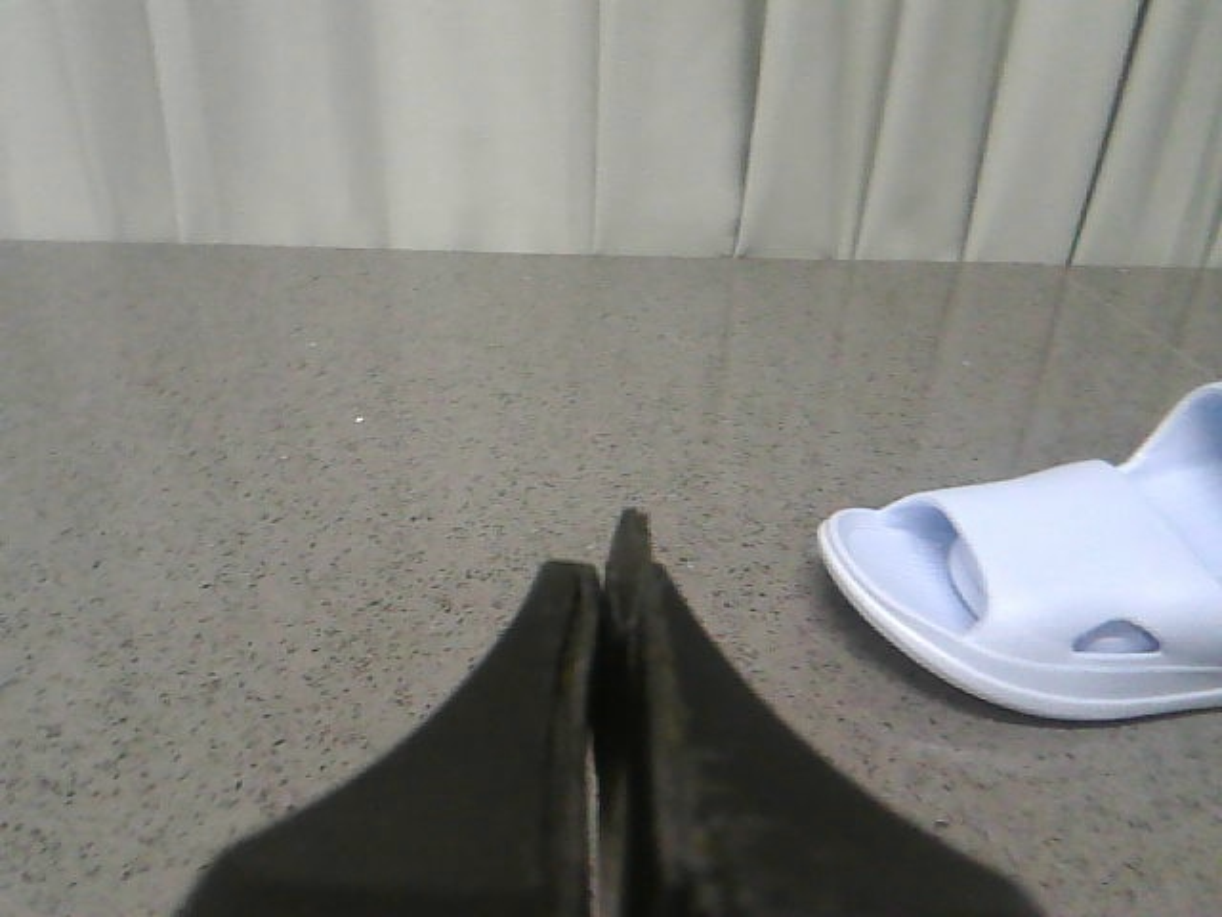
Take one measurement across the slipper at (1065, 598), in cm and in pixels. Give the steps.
Physical size ≈ 9.5 cm
Edges: (1024, 476), (1107, 719)
Size in pixels = √((1107 − 1024)² + (719 − 476)²) = 257 px
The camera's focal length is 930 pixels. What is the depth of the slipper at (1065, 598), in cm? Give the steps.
Depth = focal length × physical size ÷ size in pixels = 930 × 9.5 ÷ 257 = 34.4 cm
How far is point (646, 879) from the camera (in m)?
0.07
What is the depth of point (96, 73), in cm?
65.9
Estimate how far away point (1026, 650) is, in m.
0.33
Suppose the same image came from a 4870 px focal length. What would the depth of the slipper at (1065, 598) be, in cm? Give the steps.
Depth = focal length × physical size ÷ size in pixels = 4870 × 9.5 ÷ 257 = 180.0 cm
